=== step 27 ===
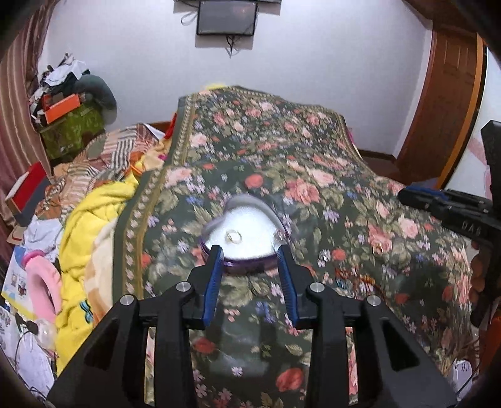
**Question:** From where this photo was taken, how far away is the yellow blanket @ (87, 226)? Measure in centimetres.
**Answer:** 26.1 cm

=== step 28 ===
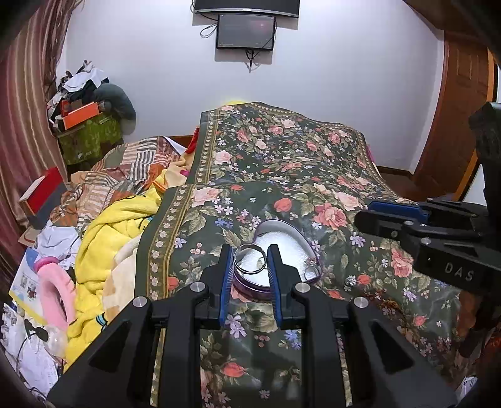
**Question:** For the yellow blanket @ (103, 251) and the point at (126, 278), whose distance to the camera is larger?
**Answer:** the yellow blanket @ (103, 251)

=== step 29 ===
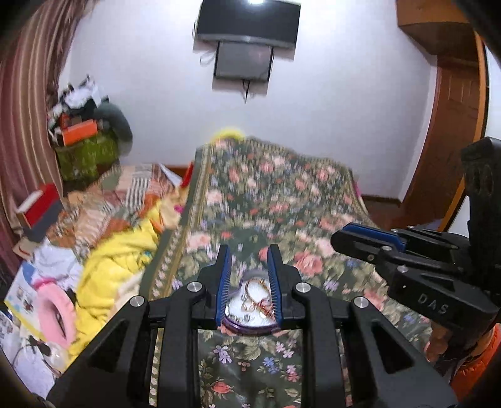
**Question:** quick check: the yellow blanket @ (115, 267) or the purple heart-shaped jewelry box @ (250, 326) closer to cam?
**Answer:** the purple heart-shaped jewelry box

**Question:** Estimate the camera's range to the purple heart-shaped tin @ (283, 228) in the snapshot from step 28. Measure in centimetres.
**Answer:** 24.3 cm

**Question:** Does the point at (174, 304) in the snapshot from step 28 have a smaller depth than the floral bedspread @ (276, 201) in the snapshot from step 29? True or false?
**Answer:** true

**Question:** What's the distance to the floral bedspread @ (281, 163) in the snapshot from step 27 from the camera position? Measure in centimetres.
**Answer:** 33.5 cm

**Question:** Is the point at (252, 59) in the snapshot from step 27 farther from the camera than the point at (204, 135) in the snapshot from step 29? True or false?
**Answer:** false

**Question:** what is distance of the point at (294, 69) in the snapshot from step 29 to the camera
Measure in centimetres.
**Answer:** 117.6 cm

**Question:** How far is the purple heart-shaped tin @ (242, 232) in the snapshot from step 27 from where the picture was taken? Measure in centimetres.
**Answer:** 22.3 cm

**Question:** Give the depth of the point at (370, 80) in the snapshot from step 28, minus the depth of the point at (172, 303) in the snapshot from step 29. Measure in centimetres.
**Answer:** 109.6 cm

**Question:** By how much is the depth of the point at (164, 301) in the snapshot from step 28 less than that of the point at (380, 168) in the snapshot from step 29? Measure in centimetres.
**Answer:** 161.7 cm

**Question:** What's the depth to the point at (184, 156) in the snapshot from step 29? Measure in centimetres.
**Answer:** 148.9 cm

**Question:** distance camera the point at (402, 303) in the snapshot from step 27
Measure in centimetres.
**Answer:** 17.7 cm

